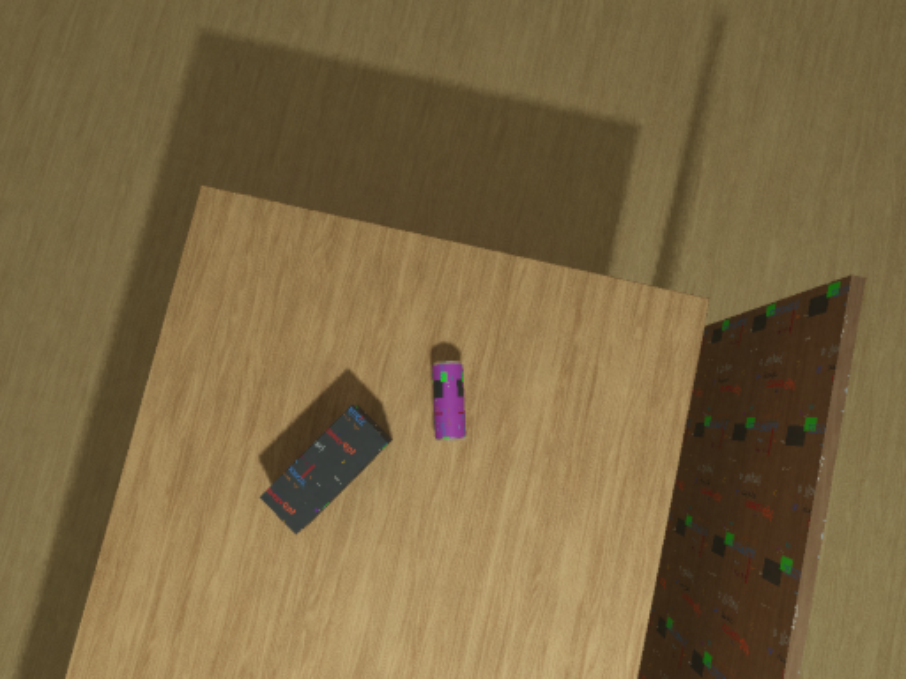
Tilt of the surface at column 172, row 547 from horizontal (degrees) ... 0
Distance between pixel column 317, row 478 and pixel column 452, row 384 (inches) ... 10.5
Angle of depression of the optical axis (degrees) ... 84
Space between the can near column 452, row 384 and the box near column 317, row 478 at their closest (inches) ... 2.9
